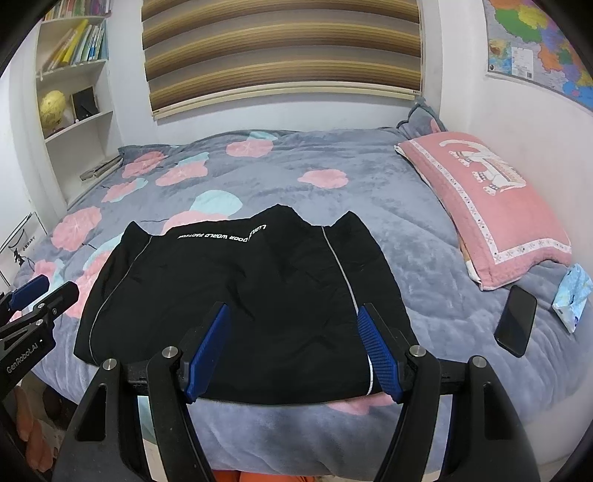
(1) Is the spot at pixel (x=275, y=231) more distant from the camera than 20 cm?
Solution: Yep.
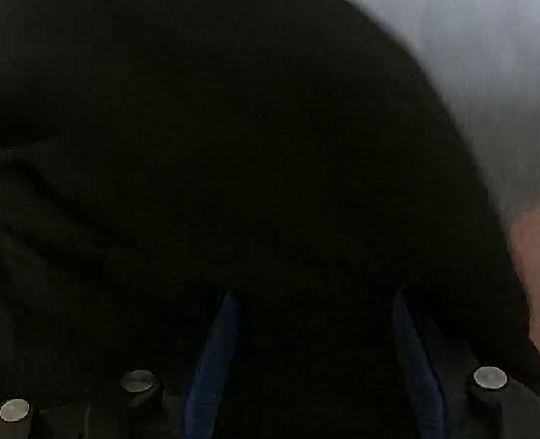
(2) Is the spot at pixel (x=257, y=238) more distant from the camera than 5 cm?
Solution: Yep.
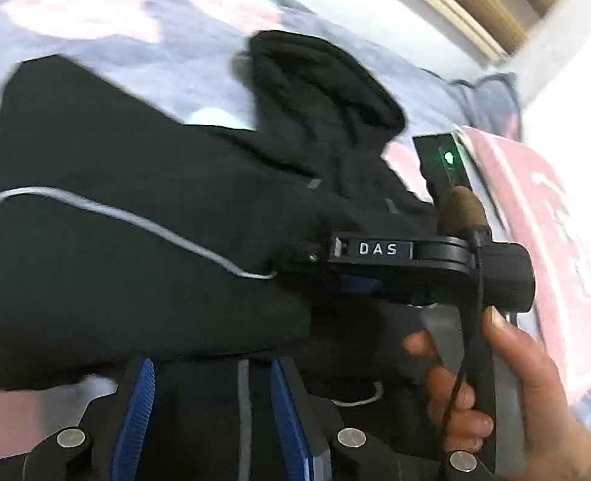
(3) Is the spot at pixel (x=481, y=257) more distant from the camera than 30 cm?
Solution: Nope.
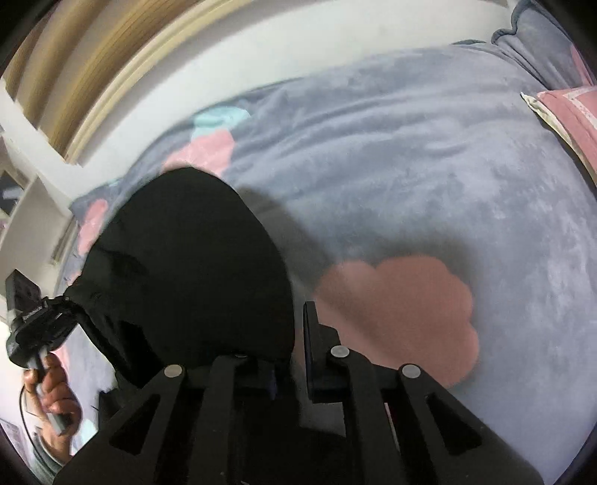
(4) Is the spot at pixel (x=333, y=268) more distant from the camera than 9.3 cm?
Solution: Yep.
